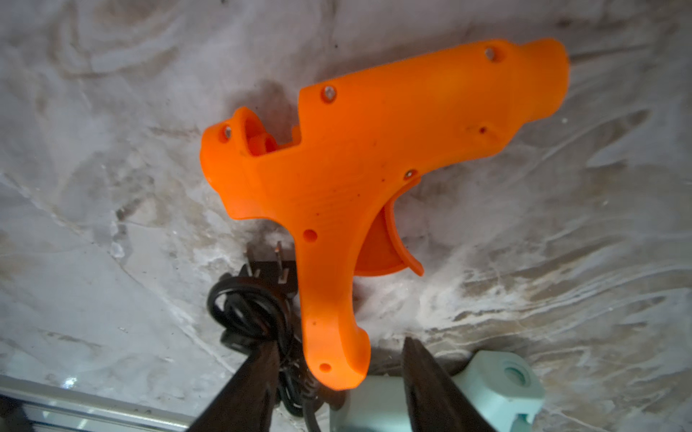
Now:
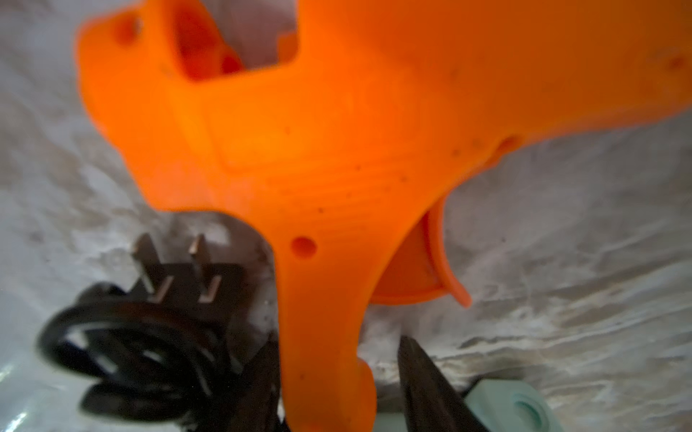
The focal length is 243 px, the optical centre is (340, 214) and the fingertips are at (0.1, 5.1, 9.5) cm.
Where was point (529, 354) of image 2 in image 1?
[510, 324]
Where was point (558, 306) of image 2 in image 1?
[523, 284]
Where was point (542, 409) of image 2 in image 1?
[527, 371]
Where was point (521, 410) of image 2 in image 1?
[511, 374]
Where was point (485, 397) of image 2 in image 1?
[482, 364]
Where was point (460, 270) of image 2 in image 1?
[443, 260]
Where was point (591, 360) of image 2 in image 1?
[564, 328]
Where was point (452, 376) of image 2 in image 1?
[452, 345]
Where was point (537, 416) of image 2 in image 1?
[523, 377]
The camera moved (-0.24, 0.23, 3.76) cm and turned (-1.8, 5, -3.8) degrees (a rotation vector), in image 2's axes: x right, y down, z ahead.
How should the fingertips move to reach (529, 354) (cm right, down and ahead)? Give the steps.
Match in image 1: (510, 324)
Lens distortion: small
Corrected for the turn = (510, 324) rotated by (1.8, -5, 3.8) degrees = (471, 319)
Disparity in x = 471 - 529 = -58 px
Pixels from centre = 471 - 340 = 131 px
Depth = (focal length * move right - pixels from centre * move ahead) / disparity = (243 * (-0.24) - 131 * 3.76) / (-58) = (-58.32 - 492.56) / (-58) = -550.88 / (-58) = 9.5 cm
Right of the camera ≈ 7.4 cm
Down from the camera ≈ 5.1 cm
Offset = (right, down, depth) - fingertips = (7.4, 5.1, 9.5) - (0.1, 5.1, 9.5) = (7.3, 0.0, 0.0) cm
Is that point where the fingertips would close? no
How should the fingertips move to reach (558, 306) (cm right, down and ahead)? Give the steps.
Match in image 1: (523, 284)
Lens distortion: small
Corrected for the turn = (523, 284) rotated by (1.8, -5, 3.8) degrees = (486, 283)
Disparity in x = 486 - 558 = -72 px
Pixels from centre = 486 - 340 = 146 px
Depth = (focal length * move right - pixels from centre * move ahead) / disparity = (243 * (-0.24) - 146 * 3.76) / (-72) = (-58.32 - 548.96) / (-72) = -607.28 / (-72) = 8.4 cm
Right of the camera ≈ 7.6 cm
Down from the camera ≈ 3.0 cm
Offset = (right, down, depth) - fingertips = (7.6, 3.0, 8.4) - (0.1, 5.1, 9.5) = (7.5, -2.1, -1.1) cm
Is that point where the fingertips would close? no
